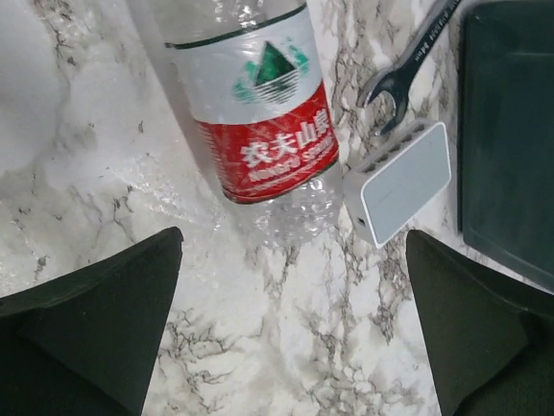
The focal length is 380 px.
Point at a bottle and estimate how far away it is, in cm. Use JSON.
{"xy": [237, 36], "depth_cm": 15.1}
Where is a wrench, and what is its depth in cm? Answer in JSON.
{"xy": [394, 80], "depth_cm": 28.1}
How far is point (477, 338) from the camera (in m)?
0.086
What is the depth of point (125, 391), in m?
0.103
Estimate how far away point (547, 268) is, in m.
0.341
